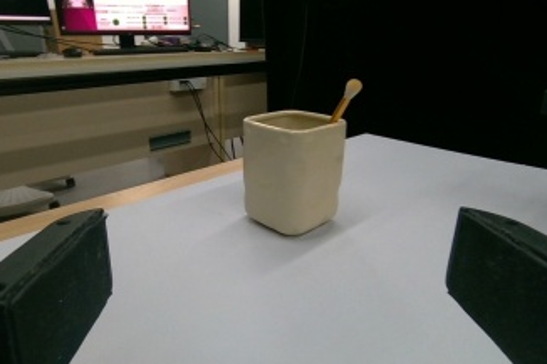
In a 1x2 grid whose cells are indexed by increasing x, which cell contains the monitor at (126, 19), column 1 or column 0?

column 0

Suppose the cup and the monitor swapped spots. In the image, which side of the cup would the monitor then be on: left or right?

right

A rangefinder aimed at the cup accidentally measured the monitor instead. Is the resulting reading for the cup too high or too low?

too high

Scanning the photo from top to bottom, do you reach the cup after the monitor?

yes

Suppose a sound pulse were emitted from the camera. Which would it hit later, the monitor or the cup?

the monitor

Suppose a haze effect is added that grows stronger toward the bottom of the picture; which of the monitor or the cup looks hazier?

the cup

